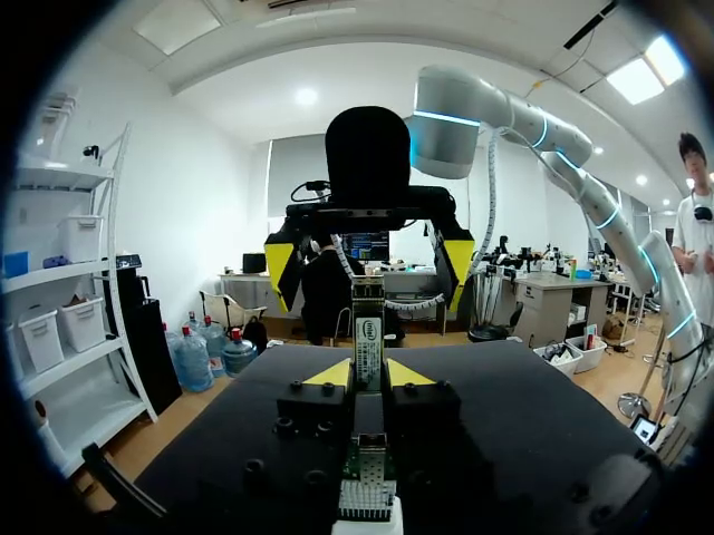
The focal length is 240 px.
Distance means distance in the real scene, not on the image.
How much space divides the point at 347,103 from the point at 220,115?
1475 mm

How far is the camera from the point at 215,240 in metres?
2.320

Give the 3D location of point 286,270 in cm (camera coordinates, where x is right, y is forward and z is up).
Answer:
(-4.6, 12.7, 0.1)

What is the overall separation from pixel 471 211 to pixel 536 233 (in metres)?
1.055

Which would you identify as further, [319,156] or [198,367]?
[319,156]

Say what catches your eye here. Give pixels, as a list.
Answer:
- optical module (366, 331)

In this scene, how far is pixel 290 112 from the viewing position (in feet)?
6.965

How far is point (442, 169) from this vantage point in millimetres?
283

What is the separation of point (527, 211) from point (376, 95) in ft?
8.115

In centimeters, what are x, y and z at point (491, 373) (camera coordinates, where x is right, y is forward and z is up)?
(25.6, 40.7, -21.1)

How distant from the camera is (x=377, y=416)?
314mm

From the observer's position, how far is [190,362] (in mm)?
1219

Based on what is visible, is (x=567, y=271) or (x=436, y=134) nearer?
(x=436, y=134)

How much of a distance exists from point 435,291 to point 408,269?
0.486 m

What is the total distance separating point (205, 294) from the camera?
5.761 feet

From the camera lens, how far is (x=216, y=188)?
2239 millimetres

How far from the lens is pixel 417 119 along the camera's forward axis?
260 millimetres
